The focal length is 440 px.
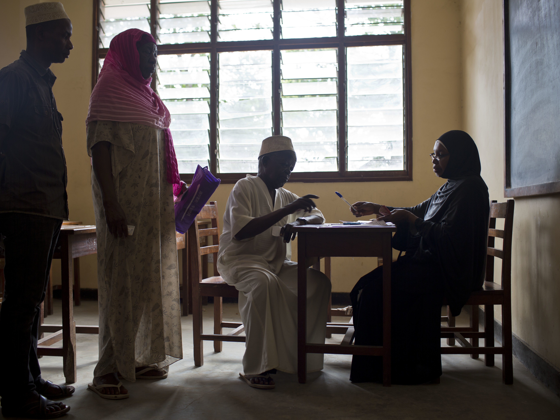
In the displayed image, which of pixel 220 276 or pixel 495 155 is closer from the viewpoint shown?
pixel 220 276

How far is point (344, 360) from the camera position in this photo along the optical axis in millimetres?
2678

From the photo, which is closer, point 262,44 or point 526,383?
point 526,383

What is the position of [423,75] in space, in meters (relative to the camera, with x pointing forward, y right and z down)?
(4.25, 1.40, -1.31)

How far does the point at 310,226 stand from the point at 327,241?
118 mm

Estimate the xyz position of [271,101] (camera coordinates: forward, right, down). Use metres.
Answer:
(4.50, -0.09, -1.12)

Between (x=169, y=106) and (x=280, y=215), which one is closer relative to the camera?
(x=280, y=215)

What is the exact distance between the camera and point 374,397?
2.05m

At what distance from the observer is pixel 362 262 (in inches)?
170

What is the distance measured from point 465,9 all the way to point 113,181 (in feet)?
11.8

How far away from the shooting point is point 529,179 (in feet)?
8.01

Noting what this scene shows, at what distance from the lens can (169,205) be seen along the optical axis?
91.6 inches

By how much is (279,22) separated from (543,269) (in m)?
3.43

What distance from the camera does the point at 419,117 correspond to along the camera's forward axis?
13.9 feet

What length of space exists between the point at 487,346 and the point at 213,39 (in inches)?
151

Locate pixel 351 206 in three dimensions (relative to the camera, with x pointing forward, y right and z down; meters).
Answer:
(2.81, 0.46, -0.02)

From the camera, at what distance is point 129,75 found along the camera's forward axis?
2.15 m

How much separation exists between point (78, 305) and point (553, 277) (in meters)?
4.08

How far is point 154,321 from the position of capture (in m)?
2.20

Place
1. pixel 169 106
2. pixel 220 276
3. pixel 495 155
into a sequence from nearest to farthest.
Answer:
pixel 220 276 < pixel 495 155 < pixel 169 106

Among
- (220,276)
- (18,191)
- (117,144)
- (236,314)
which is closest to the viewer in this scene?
(18,191)

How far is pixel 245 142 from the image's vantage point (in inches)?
179

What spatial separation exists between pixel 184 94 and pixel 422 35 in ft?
8.16
